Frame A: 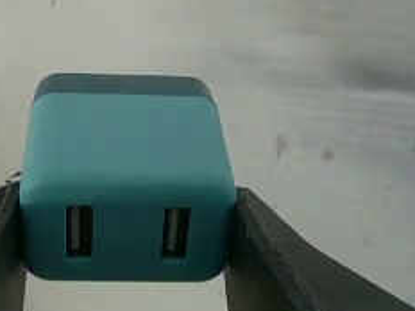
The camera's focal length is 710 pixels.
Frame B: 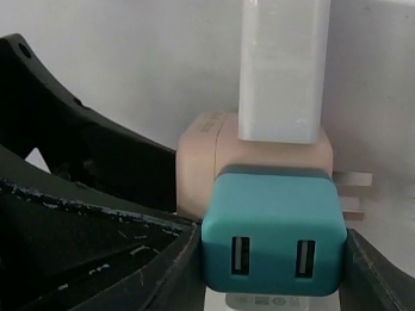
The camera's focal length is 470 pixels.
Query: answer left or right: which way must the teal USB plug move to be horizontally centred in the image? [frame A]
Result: right
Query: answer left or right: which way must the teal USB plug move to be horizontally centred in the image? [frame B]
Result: left
